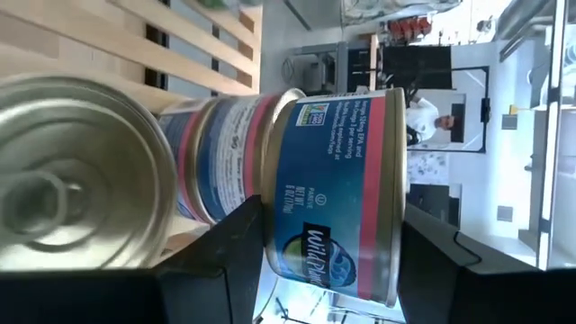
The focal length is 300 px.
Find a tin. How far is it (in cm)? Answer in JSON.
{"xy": [335, 166], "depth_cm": 9.1}
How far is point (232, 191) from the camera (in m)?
0.140
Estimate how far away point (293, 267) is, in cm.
9.9
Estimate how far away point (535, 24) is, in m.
3.259
